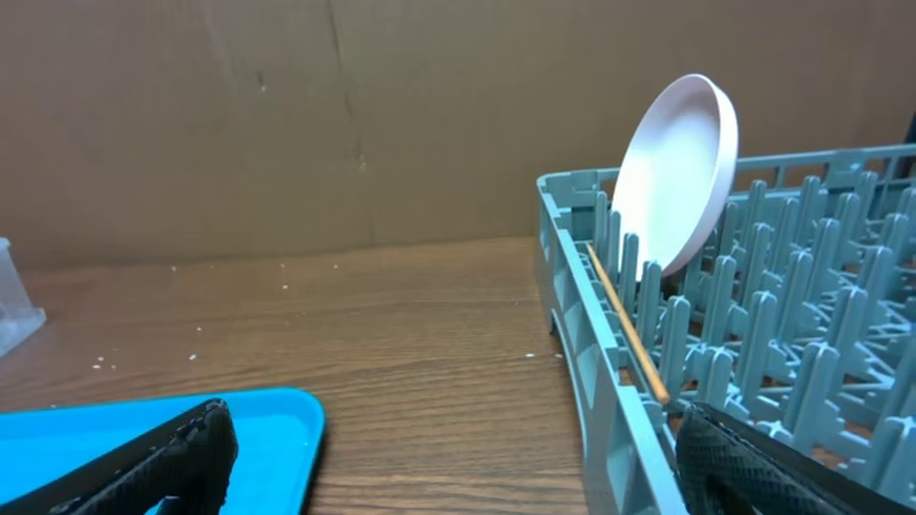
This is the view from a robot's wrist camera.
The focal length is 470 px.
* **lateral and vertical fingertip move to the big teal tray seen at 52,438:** Left by 32 centimeters, then down by 21 centimeters
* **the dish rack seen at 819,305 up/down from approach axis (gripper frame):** Down by 13 centimeters
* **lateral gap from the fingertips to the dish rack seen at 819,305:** Right by 31 centimeters
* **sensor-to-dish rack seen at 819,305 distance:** 40 centimeters
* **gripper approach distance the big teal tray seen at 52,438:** 20 centimeters
